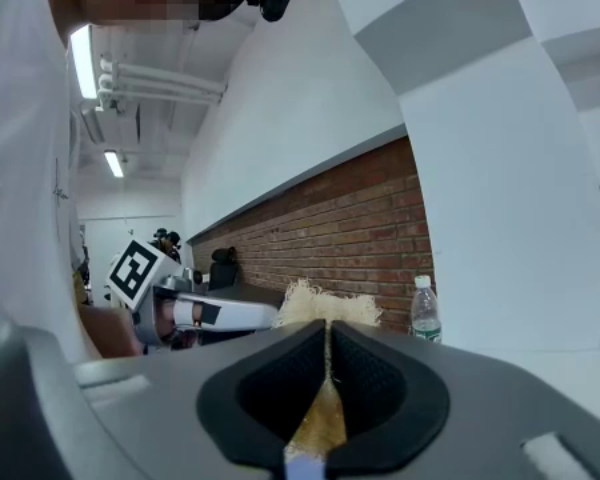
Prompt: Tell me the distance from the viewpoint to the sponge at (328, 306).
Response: I'd estimate 12.5 cm.

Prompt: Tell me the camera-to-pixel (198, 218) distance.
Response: Maybe 278.1 cm.

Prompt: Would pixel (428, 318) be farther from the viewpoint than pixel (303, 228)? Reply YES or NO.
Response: NO

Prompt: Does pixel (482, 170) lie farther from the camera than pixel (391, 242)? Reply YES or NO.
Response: NO

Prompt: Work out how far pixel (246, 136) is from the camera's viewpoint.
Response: Pixel (246, 136) sits about 136.4 cm away.

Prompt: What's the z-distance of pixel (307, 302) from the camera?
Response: 12.6 cm or so.

